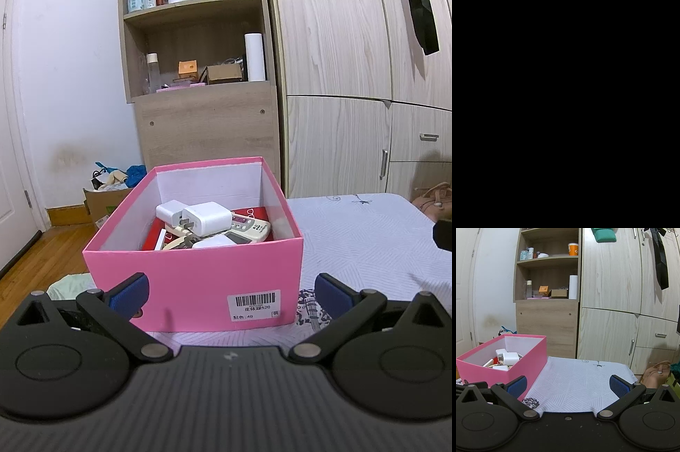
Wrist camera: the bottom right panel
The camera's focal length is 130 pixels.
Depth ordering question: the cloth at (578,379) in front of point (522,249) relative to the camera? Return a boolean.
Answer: True
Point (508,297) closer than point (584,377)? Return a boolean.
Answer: False
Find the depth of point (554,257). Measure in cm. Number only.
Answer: 76.7
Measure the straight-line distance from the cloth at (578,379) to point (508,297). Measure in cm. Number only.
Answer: 126.4
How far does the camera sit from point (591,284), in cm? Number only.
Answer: 73.2
